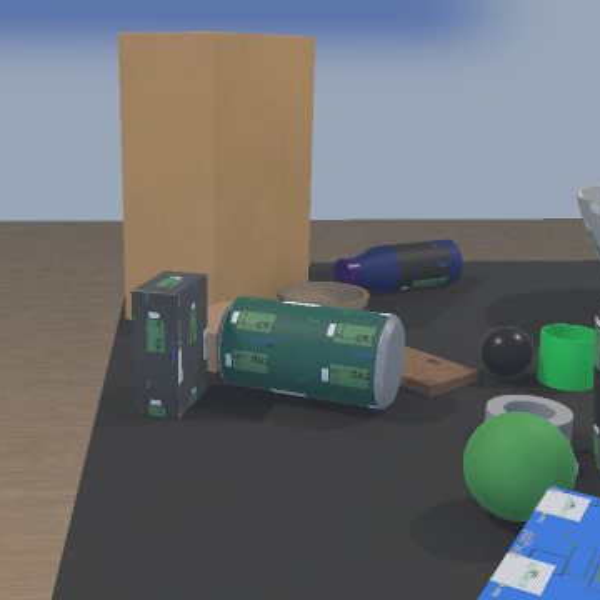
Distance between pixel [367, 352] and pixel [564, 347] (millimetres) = 164 mm
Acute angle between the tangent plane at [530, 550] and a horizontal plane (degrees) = 0°
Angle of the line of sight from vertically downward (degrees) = 75°
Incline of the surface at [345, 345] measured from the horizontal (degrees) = 59°
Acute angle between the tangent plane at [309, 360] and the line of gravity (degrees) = 7°
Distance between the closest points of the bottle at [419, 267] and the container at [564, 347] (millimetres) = 235 mm
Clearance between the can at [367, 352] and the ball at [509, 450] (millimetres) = 105 mm
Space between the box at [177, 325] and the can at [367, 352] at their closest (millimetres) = 9 mm
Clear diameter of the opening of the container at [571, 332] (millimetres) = 40 mm
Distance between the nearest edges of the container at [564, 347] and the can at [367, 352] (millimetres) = 111 mm
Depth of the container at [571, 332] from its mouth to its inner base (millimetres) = 34 mm
